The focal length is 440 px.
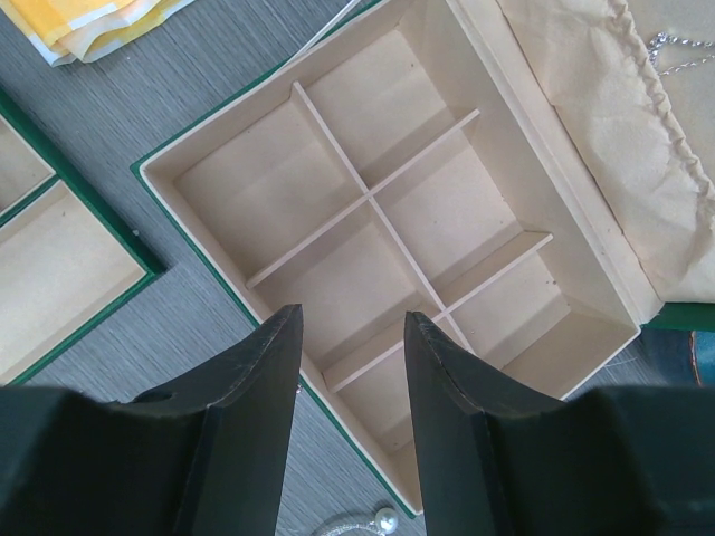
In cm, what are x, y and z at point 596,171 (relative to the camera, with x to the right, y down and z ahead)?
(12.3, -5.0, 22.5)

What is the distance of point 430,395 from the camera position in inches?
3.73

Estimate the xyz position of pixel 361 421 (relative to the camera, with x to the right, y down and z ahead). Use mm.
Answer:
(1, 99, 280)

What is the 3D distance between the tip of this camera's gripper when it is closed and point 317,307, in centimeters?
12.0

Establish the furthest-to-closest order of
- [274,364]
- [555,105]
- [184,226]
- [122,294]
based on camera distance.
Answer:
[122,294], [555,105], [184,226], [274,364]

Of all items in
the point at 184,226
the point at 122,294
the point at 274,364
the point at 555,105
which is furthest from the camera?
the point at 122,294

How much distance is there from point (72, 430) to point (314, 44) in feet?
0.64

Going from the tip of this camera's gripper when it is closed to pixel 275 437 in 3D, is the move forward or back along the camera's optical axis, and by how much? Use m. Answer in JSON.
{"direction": "back", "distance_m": 0.046}

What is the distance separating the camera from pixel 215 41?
24.4cm

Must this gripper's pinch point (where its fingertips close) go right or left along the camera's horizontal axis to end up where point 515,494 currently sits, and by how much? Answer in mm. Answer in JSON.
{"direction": "right", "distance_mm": 22}

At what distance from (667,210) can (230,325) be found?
0.24 m

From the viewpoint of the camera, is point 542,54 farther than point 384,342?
No

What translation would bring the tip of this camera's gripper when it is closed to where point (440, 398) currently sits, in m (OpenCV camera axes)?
(0.018, 0.007, -0.066)

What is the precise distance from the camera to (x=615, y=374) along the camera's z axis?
0.32m

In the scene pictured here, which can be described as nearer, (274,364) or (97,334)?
(274,364)

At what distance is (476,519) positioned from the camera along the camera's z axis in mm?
68

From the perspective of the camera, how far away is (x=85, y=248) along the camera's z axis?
23.8 cm

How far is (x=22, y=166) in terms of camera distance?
0.23 meters

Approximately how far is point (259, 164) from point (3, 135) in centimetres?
13.0

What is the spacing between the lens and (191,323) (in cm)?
25.8

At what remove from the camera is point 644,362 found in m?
0.32

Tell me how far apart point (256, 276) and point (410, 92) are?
0.471 feet

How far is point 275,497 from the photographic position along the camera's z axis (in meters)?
0.10

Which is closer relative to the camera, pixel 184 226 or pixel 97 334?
pixel 184 226

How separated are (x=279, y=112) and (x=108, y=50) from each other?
9.4 centimetres

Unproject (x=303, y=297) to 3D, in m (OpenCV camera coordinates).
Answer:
(-0.034, 0.018, 0.264)

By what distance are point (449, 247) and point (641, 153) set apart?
0.11 m
